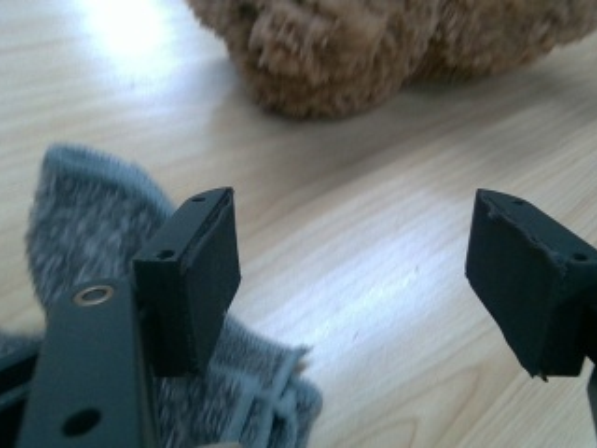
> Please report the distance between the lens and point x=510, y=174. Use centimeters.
25.2 cm, roughly.
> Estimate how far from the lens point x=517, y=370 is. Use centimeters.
Estimated at 17.4 cm.
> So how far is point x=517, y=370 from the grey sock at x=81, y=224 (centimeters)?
Close to 18.7 cm.
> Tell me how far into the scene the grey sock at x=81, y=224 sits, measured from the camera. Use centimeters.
About 14.2 cm.
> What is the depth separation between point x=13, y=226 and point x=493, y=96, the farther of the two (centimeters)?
9.7 cm more distance.
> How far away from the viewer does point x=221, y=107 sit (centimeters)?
Looks like 27.1 cm.
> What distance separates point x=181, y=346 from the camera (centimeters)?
The depth is 7.8 cm.
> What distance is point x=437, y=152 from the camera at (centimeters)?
Looks like 25.9 cm.
